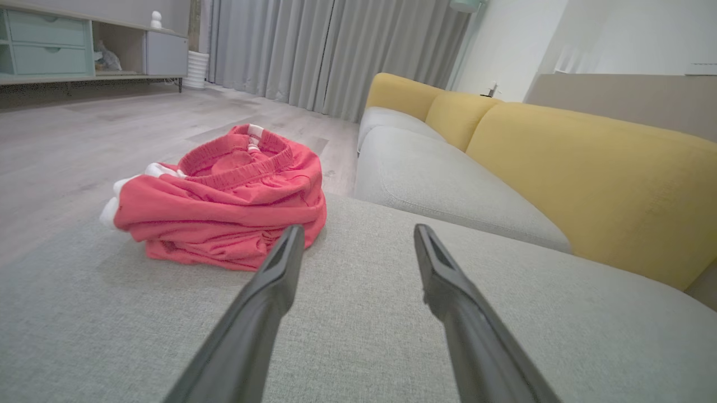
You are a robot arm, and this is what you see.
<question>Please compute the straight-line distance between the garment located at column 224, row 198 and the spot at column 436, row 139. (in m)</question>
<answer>~1.507 meters</answer>
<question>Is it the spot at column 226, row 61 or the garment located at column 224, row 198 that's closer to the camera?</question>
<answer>The garment located at column 224, row 198</answer>
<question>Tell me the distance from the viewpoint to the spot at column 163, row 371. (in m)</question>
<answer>~0.172 meters</answer>
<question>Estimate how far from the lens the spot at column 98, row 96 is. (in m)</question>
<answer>~1.829 meters</answer>
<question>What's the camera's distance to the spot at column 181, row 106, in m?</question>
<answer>~2.136 meters</answer>
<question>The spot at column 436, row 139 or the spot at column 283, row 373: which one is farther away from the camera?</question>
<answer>The spot at column 436, row 139</answer>
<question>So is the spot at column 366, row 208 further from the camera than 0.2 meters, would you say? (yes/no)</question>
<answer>Yes</answer>
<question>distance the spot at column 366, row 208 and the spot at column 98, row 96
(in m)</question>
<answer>~2.437 meters</answer>
